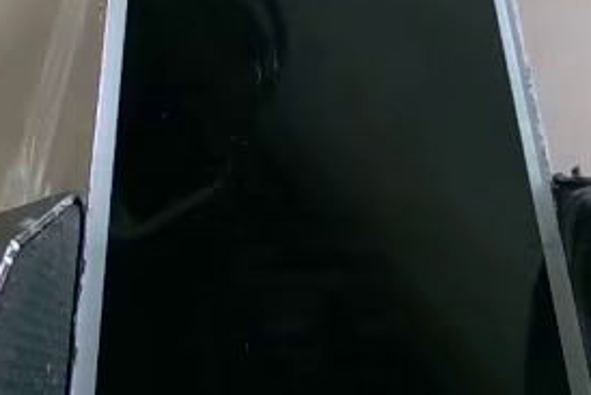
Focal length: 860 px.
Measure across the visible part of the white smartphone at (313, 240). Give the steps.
Physical size ≈ 5.4 cm
Edge pixels: (85, 240), (557, 240)
Size in the image = 557 - 85 = 472 px
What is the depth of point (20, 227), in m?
0.085
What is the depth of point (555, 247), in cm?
9.7
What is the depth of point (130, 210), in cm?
10.1
